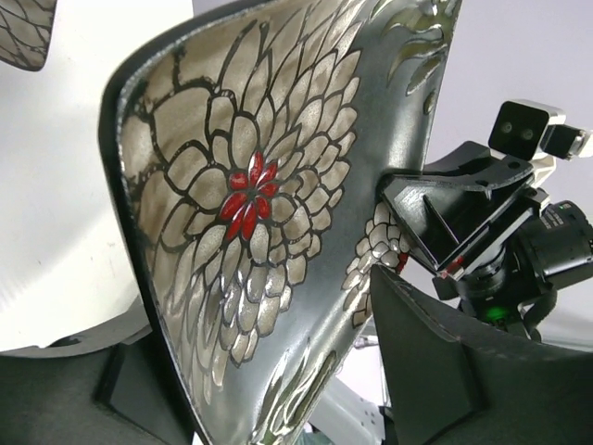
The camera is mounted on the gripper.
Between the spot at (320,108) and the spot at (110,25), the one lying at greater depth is the spot at (110,25).
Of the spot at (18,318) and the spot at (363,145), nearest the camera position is the spot at (363,145).
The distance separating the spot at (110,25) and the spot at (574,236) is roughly 43 cm.
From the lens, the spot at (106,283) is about 34 cm away.
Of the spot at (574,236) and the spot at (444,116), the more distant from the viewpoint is the spot at (444,116).
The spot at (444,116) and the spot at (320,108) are 51 cm apart.
